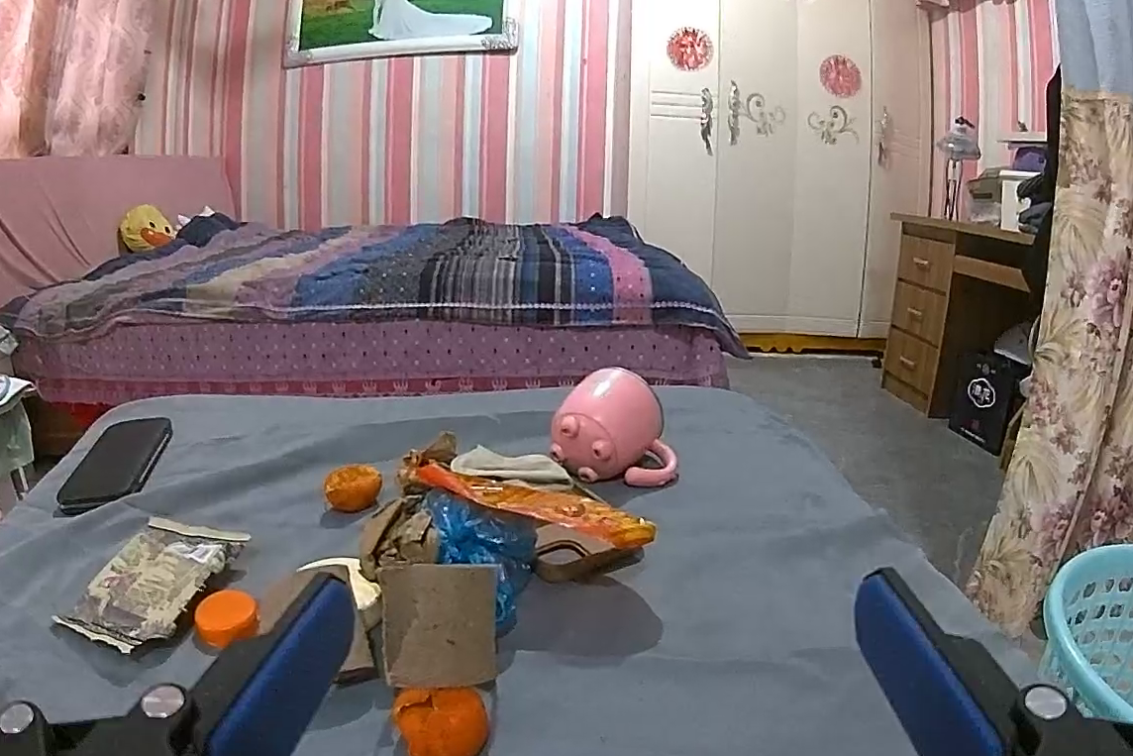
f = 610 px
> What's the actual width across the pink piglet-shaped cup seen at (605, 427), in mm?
Somewhere near 92 mm.
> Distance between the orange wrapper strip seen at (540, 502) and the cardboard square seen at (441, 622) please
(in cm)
Straight line: 11.4 cm.
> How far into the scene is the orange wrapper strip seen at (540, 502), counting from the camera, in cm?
It's roughly 34.6 cm from the lens.
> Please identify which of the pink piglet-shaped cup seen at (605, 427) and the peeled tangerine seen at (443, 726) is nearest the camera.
I'd say the peeled tangerine.
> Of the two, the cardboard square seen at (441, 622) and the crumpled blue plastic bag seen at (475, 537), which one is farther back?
The crumpled blue plastic bag is farther.
